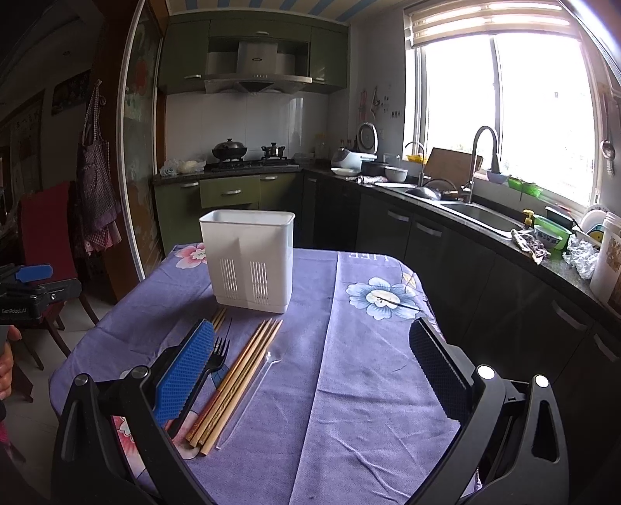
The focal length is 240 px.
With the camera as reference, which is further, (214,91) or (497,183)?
(214,91)

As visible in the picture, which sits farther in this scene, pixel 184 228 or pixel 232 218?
pixel 184 228

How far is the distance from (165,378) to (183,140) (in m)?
2.49

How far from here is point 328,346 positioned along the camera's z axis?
328 mm

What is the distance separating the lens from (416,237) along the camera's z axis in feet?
2.94

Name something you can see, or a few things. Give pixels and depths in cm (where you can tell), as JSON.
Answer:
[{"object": "utensil holder", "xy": [248, 264], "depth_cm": 35.5}, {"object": "clear spoon", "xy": [256, 385]}, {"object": "fork", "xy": [212, 361]}]

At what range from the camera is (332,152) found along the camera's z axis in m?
2.35

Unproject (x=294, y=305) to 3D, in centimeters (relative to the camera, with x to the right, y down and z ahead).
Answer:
(-2.4, 8.6, 41.6)

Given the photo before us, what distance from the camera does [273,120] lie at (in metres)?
2.17

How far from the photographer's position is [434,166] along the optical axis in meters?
1.28

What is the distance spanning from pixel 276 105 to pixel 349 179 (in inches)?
57.96

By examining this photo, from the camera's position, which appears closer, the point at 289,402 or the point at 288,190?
the point at 289,402

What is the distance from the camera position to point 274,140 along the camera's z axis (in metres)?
2.27

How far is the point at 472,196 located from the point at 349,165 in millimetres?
870

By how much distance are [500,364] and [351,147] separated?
2083 mm

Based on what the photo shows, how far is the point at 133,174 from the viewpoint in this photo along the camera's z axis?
1.19 m

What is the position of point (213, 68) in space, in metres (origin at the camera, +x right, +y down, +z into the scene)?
(-0.929, -1.837, 1.669)

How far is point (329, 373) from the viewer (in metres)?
0.28
